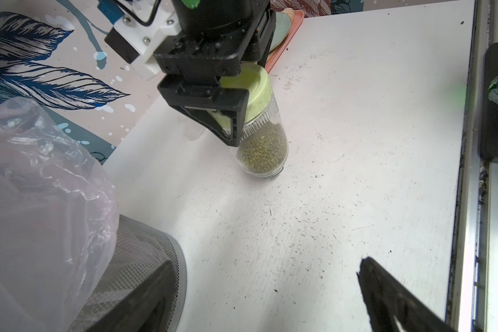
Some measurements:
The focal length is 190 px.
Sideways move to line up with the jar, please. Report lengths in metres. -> left by 0.004 m
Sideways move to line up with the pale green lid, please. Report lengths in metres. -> left by 0.012 m
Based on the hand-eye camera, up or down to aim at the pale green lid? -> up
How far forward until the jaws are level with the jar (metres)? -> approximately 0.160 m
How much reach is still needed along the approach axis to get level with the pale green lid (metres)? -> approximately 0.153 m
